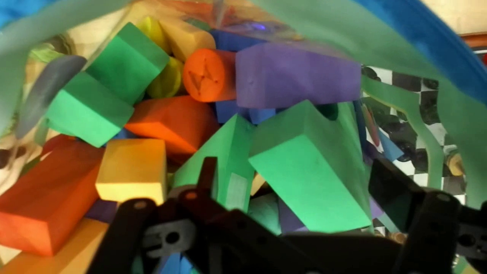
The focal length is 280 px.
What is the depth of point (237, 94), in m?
0.193
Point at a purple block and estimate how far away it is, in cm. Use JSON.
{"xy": [297, 76], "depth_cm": 17.0}
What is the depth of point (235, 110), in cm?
22.5
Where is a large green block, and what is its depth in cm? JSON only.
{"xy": [309, 173], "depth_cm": 15.1}
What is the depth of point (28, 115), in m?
0.172
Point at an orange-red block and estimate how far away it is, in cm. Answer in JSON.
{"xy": [49, 190], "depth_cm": 20.1}
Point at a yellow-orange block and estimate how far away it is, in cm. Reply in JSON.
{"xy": [131, 168], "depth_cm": 19.4}
